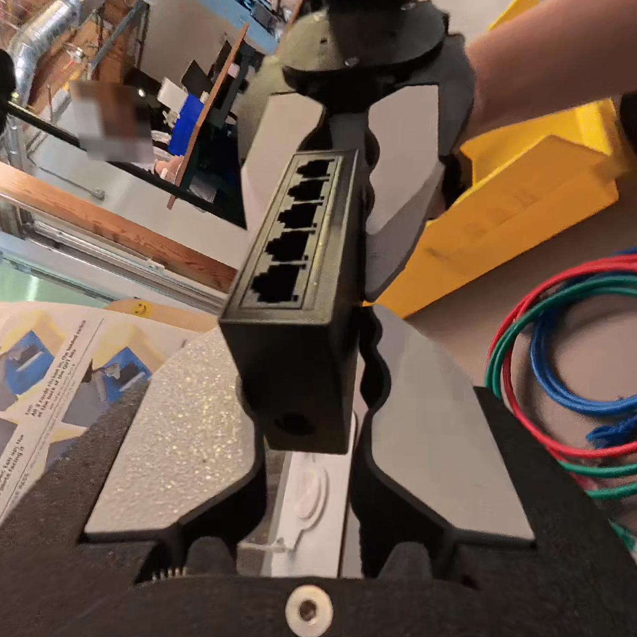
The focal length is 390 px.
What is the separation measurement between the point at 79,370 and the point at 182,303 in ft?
13.588

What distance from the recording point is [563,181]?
11.96 inches

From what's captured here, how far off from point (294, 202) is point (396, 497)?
7.8cm

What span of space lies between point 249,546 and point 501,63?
0.505 m

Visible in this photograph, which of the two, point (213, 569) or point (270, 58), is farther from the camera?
point (270, 58)

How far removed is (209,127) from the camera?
2.382 metres

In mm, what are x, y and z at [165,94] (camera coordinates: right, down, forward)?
(-859, -1238, 2232)

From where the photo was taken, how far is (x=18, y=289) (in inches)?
152.81

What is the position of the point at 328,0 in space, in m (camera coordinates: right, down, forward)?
(0.004, -0.149, 0.192)

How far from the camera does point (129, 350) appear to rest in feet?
1.471

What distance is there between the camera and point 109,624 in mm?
45

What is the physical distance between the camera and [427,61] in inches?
6.55

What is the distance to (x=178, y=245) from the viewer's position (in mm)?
3085

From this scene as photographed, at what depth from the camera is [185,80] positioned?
2.629 meters

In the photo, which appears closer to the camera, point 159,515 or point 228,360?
point 159,515

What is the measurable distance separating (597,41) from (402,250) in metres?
0.196

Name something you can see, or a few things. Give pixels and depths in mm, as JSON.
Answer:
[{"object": "black switch", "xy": [292, 275], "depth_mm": 91}, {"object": "yellow bin", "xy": [519, 200], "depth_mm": 324}]
